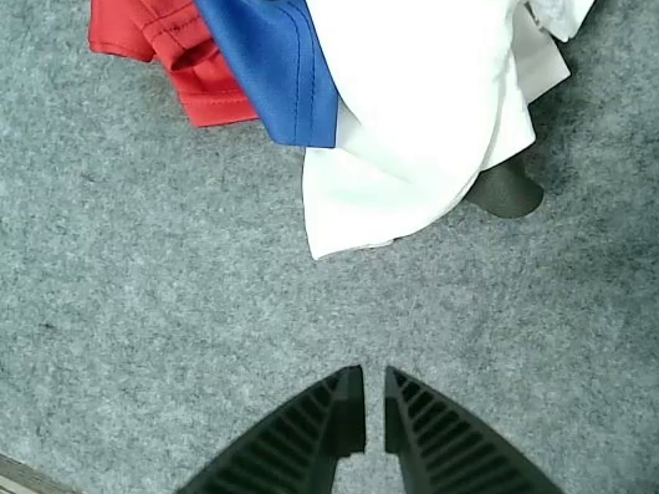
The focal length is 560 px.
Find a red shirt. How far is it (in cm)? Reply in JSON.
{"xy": [168, 44], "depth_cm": 23.0}
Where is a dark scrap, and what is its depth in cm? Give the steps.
Pixel: (504, 193)
Edges: (479, 207), (532, 179)
Size in the image = √((532 − 479)² + (207 − 179)²) = 60 px
Actual size ≈ 2.1 cm
Distance = focal length × actual size ÷ size in the image = 560 × 2.1 ÷ 60 = 19.6 cm
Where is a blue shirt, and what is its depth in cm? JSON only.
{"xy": [267, 62], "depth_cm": 21.0}
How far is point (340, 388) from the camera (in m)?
0.12
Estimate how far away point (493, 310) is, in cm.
24.1
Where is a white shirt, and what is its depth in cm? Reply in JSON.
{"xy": [424, 100], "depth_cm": 17.8}
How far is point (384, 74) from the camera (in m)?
0.18
